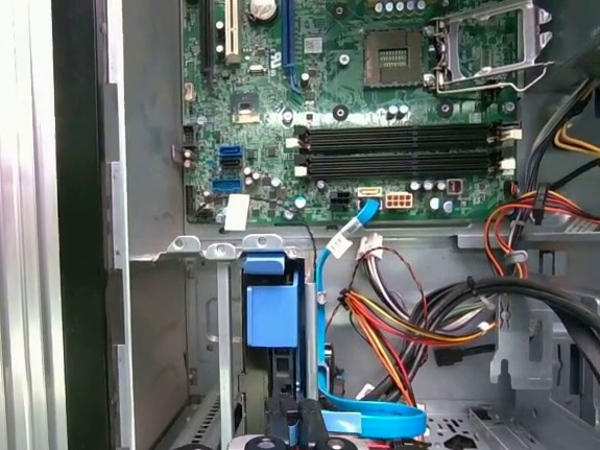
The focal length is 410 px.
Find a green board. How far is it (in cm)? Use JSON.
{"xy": [330, 33], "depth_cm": 30.5}
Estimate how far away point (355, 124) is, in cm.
30.5
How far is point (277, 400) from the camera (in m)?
0.158
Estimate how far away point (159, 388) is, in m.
0.263
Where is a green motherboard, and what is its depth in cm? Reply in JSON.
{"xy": [311, 115], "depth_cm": 30.6}
